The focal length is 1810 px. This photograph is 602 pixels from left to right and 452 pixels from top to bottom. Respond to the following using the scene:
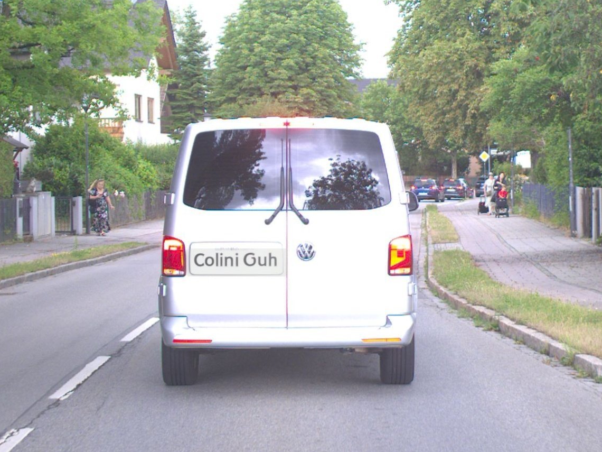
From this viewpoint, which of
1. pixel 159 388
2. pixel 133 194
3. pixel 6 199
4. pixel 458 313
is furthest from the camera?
pixel 133 194

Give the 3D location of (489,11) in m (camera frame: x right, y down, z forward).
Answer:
(7.49, -8.47, 71.58)

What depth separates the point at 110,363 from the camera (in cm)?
1556

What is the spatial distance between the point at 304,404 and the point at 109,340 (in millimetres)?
5882

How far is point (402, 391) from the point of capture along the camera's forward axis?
12.8m

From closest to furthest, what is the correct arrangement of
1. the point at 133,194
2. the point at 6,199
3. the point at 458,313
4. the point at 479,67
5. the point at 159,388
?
the point at 159,388, the point at 458,313, the point at 6,199, the point at 133,194, the point at 479,67

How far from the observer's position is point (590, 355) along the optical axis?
14562mm

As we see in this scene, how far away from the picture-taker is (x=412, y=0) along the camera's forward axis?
77615mm

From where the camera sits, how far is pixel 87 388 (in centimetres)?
1380

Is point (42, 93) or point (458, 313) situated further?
point (42, 93)

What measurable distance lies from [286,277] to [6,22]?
28.5 meters

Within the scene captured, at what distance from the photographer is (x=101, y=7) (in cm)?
4001

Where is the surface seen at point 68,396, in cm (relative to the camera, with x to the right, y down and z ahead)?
(-169, 123, 1326)

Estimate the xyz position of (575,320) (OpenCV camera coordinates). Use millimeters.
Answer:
(2704, 918, 17728)

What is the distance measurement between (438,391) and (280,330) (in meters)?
1.42

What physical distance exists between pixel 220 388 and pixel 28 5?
26.6 meters

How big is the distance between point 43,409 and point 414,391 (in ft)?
8.48

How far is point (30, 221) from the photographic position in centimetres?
4292

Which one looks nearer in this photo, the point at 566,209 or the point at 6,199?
the point at 6,199

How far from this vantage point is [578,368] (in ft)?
48.4

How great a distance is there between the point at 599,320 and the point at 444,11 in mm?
56733

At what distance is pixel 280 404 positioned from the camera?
12556mm
